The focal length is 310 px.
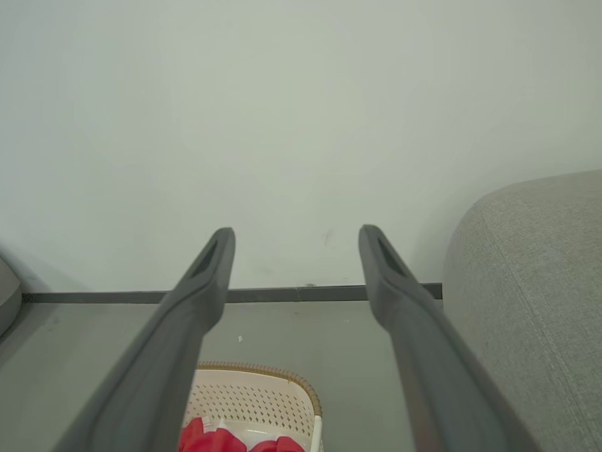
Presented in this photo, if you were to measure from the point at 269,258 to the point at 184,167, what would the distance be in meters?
0.275

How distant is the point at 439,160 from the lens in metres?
0.537

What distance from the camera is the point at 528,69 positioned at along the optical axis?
17.33 inches

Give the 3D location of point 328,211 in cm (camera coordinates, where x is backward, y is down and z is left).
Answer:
(-63.0, -2.8, -5.5)

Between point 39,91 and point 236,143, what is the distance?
0.419 m

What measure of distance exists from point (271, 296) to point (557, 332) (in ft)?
2.045

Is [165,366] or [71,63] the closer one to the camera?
[165,366]

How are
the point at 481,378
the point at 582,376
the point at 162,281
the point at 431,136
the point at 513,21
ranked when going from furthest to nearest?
the point at 162,281, the point at 431,136, the point at 513,21, the point at 582,376, the point at 481,378

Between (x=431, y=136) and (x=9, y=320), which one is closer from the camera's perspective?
(x=431, y=136)

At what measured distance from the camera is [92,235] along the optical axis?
31.13 inches

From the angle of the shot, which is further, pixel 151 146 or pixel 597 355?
pixel 151 146

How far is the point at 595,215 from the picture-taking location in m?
0.310

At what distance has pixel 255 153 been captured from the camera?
58.4 centimetres

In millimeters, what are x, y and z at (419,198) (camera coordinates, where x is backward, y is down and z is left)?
(-582, -50, -213)

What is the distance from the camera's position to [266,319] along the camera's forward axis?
0.772m

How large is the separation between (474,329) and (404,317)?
0.331 m

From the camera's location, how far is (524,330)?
0.275 meters

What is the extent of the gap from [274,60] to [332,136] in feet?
0.499

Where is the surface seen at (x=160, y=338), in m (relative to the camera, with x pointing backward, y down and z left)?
(-0.069, 0.025, 0.031)

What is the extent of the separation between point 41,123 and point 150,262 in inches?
15.69

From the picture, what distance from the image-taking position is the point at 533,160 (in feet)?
1.676

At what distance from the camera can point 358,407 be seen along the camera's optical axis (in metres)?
0.558

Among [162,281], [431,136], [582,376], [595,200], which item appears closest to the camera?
[582,376]
